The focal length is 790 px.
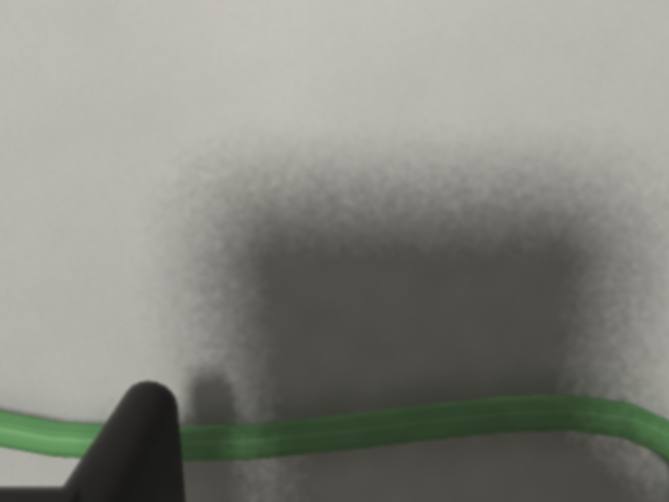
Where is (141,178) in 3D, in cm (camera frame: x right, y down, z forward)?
(-2.8, -1.0, 11.7)

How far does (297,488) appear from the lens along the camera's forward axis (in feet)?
0.43

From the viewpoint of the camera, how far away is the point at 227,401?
0.417 ft

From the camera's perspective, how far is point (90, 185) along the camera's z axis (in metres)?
0.12

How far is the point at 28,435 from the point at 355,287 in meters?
0.06

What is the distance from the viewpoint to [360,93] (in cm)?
11.1

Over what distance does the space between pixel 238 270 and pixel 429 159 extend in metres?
0.03

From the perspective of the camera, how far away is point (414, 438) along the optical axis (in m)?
0.12

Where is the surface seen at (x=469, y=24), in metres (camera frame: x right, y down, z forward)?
(0.018, -0.031, 0.107)

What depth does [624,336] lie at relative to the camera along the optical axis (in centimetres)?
11.9

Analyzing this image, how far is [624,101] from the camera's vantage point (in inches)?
4.27

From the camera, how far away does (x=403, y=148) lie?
0.370ft

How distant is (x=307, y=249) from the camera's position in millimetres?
118

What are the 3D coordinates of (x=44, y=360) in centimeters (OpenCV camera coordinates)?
(-4.5, 1.7, 12.7)
